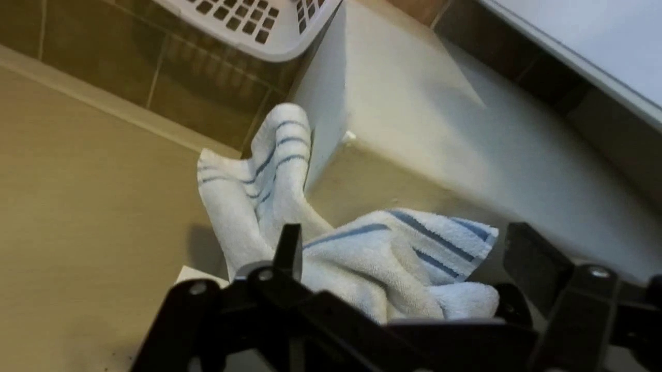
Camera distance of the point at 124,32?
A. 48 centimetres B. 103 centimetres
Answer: B
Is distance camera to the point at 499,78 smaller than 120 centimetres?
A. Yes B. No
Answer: A
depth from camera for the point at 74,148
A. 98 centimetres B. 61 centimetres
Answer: A
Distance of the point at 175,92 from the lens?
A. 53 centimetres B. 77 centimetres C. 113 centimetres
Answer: C
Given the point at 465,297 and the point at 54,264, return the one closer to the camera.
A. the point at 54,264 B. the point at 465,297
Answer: B
